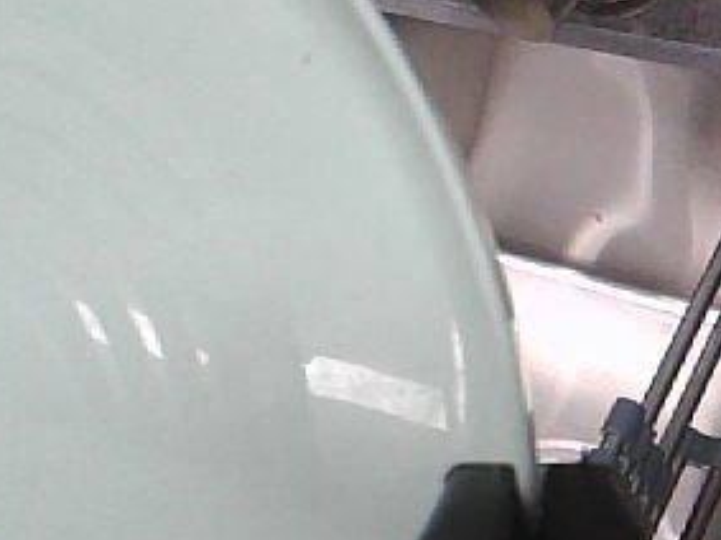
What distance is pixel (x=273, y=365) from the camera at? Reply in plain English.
The depth is 17.9cm.
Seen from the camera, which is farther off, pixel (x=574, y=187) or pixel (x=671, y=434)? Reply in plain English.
Pixel (x=574, y=187).
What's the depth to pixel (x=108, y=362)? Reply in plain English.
It's about 18.9cm away.
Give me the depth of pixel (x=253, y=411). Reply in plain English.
Pixel (x=253, y=411) sits about 18.1cm away.
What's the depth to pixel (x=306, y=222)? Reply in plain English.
Pixel (x=306, y=222) sits about 17.5cm away.
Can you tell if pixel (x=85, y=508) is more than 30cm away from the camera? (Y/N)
N.
